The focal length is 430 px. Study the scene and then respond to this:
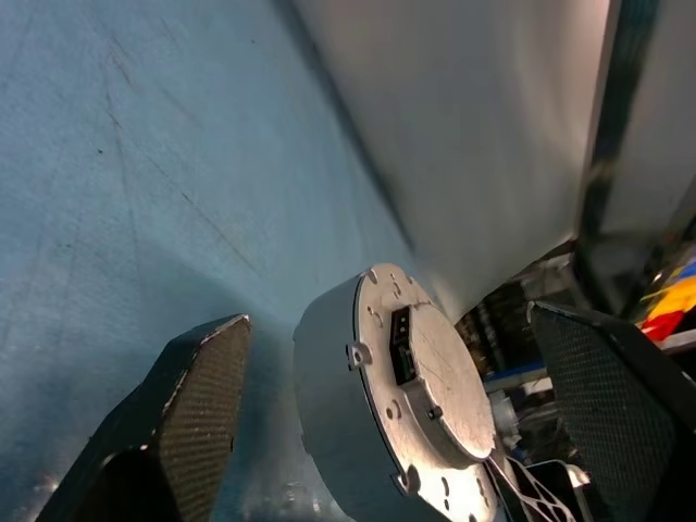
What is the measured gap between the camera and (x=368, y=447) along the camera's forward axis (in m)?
0.11

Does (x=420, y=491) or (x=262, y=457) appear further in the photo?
(x=262, y=457)

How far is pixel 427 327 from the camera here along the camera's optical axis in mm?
148

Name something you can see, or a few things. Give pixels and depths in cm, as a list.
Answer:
- housing [381, 404]: 10.8 cm

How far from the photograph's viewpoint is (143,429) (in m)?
0.06

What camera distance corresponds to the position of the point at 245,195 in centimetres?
20.9

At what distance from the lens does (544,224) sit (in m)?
0.82

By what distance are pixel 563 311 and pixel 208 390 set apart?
7.5cm

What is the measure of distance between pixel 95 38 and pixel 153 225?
0.219ft

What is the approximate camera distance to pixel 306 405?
0.383 ft

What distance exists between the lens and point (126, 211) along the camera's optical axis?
5.14 inches

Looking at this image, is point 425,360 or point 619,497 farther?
point 425,360

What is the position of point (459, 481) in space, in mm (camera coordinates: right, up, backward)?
(32, -62, -122)

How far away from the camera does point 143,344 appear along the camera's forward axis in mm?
118

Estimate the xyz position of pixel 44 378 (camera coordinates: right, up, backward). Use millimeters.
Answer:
(-65, -24, -89)

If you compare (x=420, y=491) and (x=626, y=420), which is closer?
(x=626, y=420)

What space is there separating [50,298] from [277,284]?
0.393 ft
